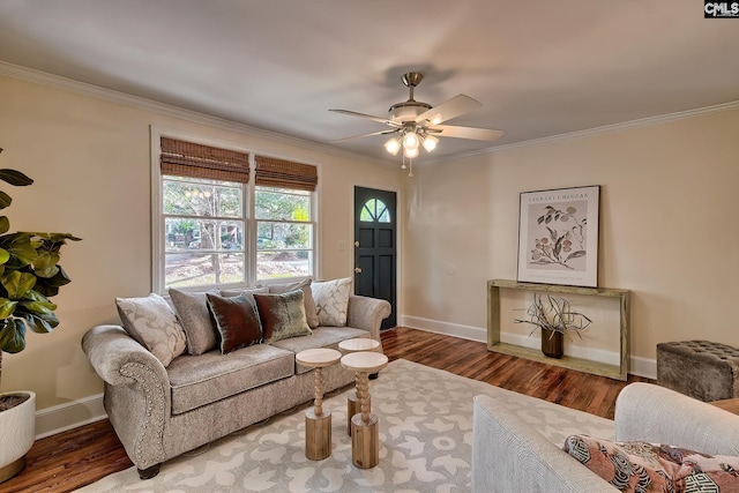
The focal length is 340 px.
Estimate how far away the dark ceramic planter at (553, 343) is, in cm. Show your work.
Edge pixels: (552, 329), (552, 358)
True size ≈ 30.7 cm
Size in the image = 358 − 329 = 29 px
Distance = focal length × true size / size in the image = 340 × 30.7 / 29 = 359.9 cm
